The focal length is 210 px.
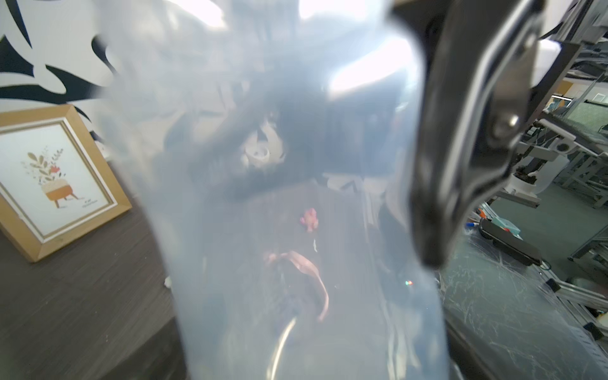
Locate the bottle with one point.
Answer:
(296,197)

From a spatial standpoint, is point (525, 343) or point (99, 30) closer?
point (525, 343)

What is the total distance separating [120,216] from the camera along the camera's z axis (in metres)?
0.423

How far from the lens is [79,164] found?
36.8cm

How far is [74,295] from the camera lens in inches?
11.87

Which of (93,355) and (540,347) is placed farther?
(540,347)

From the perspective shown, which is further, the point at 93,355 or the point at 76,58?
the point at 76,58

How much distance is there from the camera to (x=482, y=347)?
0.209 ft

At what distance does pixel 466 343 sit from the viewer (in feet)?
0.220

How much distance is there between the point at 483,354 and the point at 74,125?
0.564 meters

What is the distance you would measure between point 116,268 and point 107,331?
0.316 ft

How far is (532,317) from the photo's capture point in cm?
49.4

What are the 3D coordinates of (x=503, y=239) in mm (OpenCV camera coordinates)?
(635, 176, 697)

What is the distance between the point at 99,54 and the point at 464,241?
1101mm

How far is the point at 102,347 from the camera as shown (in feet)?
0.875

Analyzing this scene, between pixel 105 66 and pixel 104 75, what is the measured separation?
0.020 metres

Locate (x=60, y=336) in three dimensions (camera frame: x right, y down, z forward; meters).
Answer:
(-0.312, 0.180, 0.265)

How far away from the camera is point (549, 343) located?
1.471 ft
